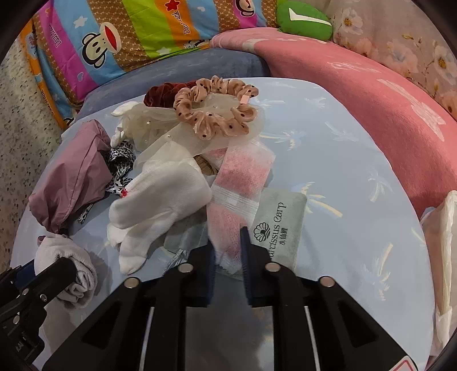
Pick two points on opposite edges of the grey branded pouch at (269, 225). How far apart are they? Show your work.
True span ≈ 3.8 cm
Edges: (252, 223), (301, 231)
Apparent span = sqrt((301 - 252)^2 + (231 - 223)^2) = 50 px
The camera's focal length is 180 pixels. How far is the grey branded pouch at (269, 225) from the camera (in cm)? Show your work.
Depth = focal length * true span / apparent span = 180 * 3.8 / 50 = 13.7 cm
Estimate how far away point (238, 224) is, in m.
0.12
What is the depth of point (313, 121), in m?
0.21
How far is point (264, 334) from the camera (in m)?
0.09
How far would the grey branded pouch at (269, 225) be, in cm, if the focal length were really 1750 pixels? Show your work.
Depth = focal length * true span / apparent span = 1750 * 3.8 / 50 = 133.0 cm
